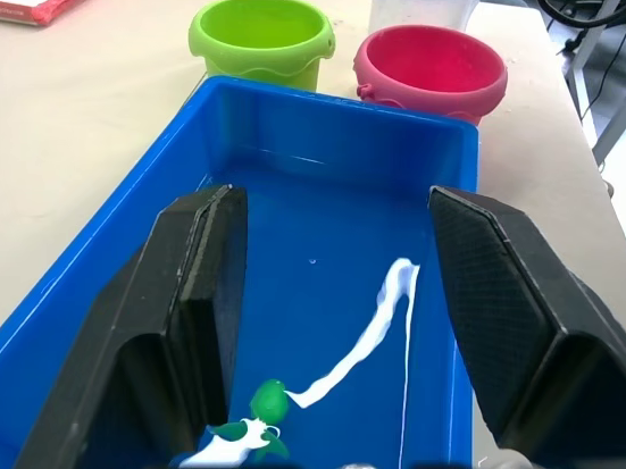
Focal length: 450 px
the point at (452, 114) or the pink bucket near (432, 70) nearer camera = the point at (452, 114)
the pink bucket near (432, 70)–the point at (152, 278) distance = 14.8 inches
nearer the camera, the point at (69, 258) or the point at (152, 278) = the point at (152, 278)
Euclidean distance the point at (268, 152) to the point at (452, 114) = 5.3 inches
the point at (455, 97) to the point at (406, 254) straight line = 4.5 inches
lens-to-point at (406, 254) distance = 11.5 inches
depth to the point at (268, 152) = 13.2 inches
